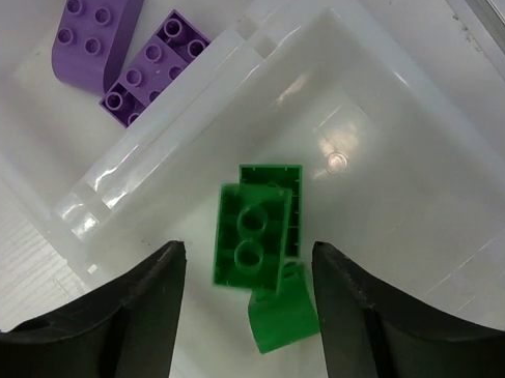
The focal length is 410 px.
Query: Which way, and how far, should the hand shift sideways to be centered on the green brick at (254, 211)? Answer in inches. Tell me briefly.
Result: Should be 0.1 inches right.
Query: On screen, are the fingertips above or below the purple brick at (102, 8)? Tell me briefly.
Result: In the image, the fingertips are below the purple brick at (102, 8).
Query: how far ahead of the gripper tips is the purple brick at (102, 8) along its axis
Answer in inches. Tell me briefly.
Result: Approximately 5.0 inches.
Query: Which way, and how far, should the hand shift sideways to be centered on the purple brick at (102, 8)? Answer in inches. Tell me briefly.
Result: I'd say 3.0 inches left.
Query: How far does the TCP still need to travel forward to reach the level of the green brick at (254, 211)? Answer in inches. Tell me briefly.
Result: Around 1.2 inches to go.
